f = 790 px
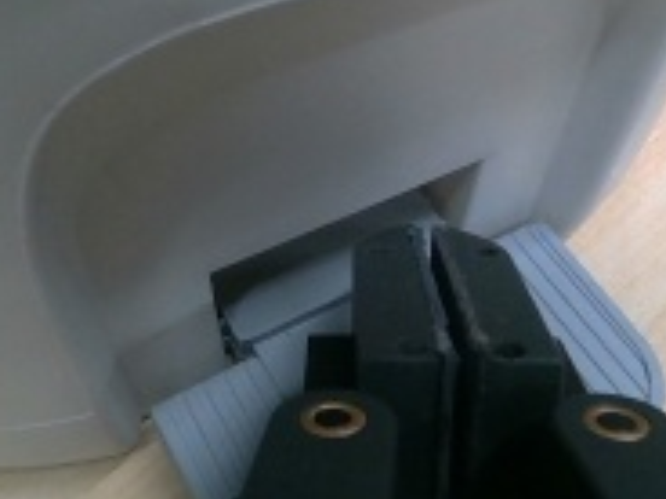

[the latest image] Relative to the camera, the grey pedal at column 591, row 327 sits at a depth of 98 mm.
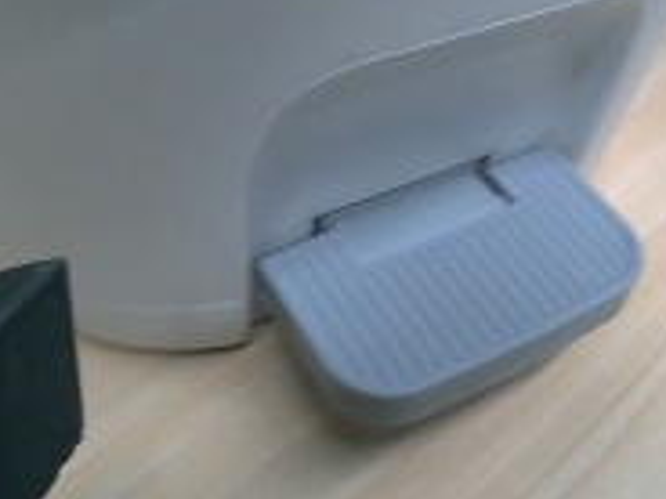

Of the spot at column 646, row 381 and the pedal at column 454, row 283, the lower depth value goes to the pedal at column 454, row 283.
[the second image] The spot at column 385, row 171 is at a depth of 150 mm.
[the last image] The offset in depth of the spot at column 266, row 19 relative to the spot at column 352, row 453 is -57 mm.
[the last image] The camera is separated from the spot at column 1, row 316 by 75 mm.
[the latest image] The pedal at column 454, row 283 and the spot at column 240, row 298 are 40 mm apart.
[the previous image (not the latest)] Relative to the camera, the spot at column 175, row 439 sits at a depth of 86 mm.
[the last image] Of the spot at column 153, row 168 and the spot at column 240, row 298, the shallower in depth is the spot at column 153, row 168.
